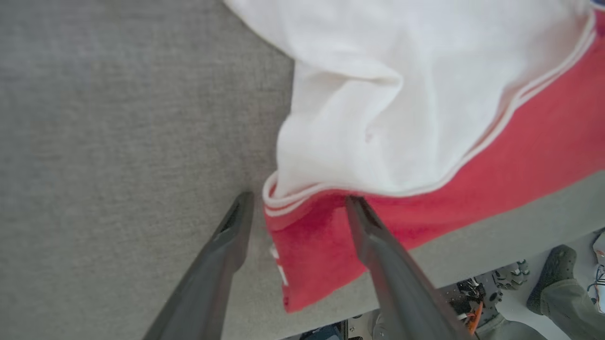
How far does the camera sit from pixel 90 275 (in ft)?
0.293

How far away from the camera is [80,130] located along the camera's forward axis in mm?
71

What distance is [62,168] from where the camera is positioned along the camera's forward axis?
0.073m

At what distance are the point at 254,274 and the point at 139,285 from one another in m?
0.049

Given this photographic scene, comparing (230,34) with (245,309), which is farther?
(245,309)

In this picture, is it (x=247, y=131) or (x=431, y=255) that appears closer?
(x=247, y=131)

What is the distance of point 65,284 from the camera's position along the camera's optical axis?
0.291 ft

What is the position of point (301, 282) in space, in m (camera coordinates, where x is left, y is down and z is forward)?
(0.001, 0.056, 0.108)

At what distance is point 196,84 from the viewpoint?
0.074m

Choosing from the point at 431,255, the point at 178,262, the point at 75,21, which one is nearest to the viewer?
the point at 75,21

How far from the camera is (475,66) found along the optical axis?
0.296 feet

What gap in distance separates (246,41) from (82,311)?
0.135m

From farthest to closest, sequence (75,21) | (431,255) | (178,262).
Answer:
(431,255)
(178,262)
(75,21)

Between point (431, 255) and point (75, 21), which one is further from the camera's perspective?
point (431, 255)

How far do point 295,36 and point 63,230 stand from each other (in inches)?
4.29

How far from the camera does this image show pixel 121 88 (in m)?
0.070

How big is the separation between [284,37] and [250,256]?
0.090m

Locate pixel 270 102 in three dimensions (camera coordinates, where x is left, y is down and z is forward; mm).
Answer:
(12, -22, 81)

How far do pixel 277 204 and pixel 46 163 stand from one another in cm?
7.9

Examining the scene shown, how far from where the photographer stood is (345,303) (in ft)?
0.464

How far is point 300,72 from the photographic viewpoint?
0.263ft

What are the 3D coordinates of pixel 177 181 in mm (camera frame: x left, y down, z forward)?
(46, 7, 83)

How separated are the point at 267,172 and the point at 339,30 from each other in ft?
0.183
